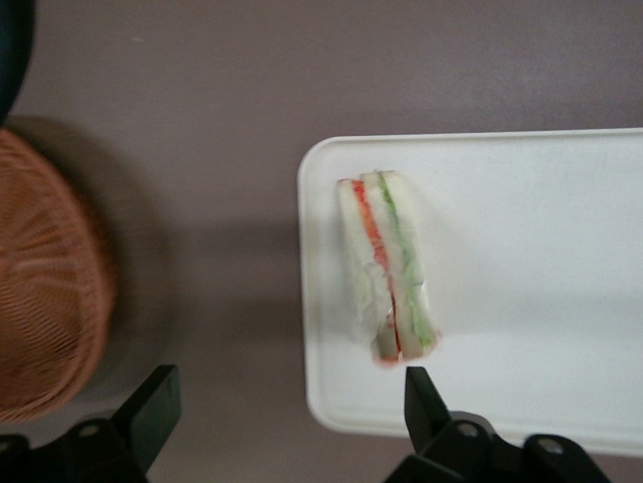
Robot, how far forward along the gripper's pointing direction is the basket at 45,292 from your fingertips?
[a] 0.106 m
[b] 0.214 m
b
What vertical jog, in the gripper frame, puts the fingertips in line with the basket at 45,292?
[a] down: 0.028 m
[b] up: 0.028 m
a
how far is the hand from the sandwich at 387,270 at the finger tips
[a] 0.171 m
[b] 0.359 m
a
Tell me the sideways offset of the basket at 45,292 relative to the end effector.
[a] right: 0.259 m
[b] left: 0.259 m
b
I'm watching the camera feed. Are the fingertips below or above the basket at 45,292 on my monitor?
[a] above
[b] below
b
